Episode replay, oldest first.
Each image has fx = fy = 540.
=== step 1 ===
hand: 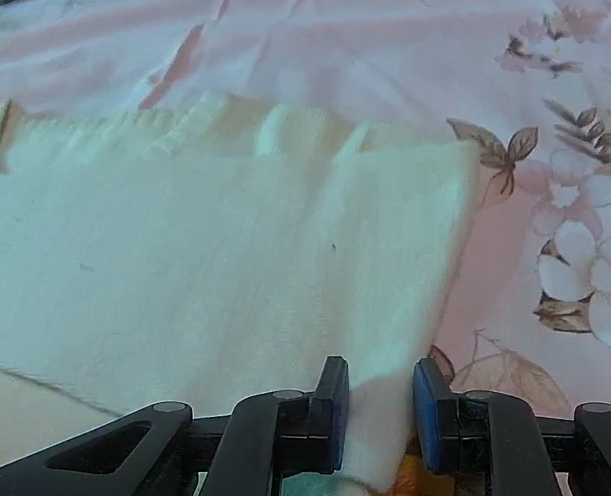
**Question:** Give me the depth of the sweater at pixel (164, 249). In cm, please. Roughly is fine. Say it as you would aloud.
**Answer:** Twenty-two centimetres

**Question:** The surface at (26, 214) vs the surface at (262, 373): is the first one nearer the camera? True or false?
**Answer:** False

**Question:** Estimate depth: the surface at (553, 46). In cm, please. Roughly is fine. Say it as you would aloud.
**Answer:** Thirty-two centimetres

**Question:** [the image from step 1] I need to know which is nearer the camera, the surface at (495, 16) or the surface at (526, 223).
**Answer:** The surface at (526, 223)

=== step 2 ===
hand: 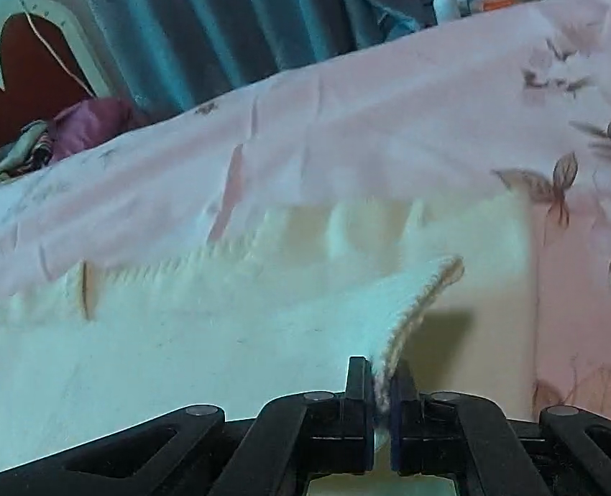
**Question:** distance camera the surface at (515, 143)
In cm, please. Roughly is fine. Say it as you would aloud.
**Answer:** Thirty centimetres

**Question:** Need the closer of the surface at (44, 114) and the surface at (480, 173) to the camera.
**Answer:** The surface at (480, 173)

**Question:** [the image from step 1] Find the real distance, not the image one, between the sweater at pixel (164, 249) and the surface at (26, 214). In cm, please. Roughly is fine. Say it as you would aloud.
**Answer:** Nine centimetres

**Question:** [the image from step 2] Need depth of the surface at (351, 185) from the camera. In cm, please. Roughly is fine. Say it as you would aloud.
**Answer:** Thirty-two centimetres

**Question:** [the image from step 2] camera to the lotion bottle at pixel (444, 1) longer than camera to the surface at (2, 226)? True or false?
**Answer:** True

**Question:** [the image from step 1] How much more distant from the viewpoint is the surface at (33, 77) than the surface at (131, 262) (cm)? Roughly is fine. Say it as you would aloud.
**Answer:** Thirteen centimetres

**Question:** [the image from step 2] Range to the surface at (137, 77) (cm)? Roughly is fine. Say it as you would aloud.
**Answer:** One hundred sixty centimetres

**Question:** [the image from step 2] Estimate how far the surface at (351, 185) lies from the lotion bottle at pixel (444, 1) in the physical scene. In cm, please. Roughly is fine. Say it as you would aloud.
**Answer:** One hundred fifteen centimetres

